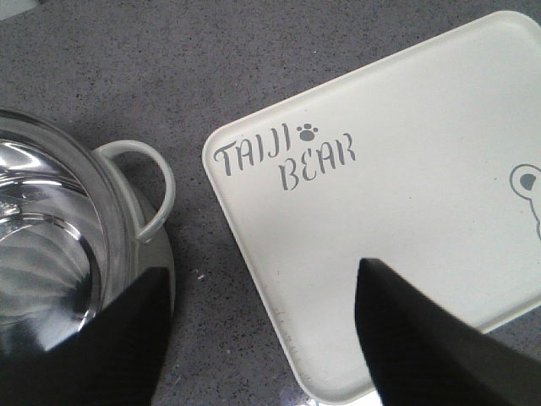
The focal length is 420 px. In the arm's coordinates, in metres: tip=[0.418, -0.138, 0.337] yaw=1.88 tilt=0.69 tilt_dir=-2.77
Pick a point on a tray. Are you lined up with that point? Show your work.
Tray: pixel (402, 162)
Going straight down, the gripper lands at: (266, 310)
Error right in the image: about 0.130 m
Error up in the image: about 0.134 m
Image right, in the arm's axes = (cos(yaw), sin(yaw)) = (cos(1.88), sin(1.88)) = (-0.304, 0.953)
Image up, in the arm's axes = (-sin(yaw), cos(yaw)) = (-0.953, -0.304)
Move = error right * image right + error up * image up = 0.130 * (-0.304, 0.953) + 0.134 * (-0.953, -0.304) = (-0.167, 0.083) m
New position = tip + move = (0.418, -0.138) + (-0.167, 0.083) = (0.251, -0.055) m
Length of the move = sqrt((-0.167)^2 + 0.083^2) = 0.186 m
Lined up (within 0.02 m)? 0.186 >= 0.02, so no
